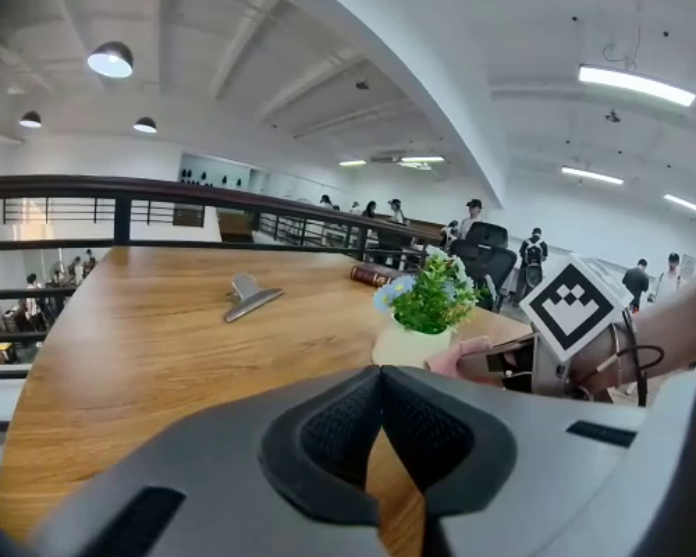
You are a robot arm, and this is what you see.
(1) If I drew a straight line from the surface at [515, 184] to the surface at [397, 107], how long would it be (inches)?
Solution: 133.4 inches
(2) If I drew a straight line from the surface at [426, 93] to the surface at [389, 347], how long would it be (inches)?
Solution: 74.6 inches
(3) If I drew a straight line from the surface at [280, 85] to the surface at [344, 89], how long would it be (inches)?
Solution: 58.2 inches
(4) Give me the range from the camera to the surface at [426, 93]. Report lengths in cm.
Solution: 123.2 centimetres
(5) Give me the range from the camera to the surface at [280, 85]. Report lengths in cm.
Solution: 341.7 centimetres
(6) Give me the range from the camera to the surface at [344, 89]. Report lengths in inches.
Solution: 124.6 inches
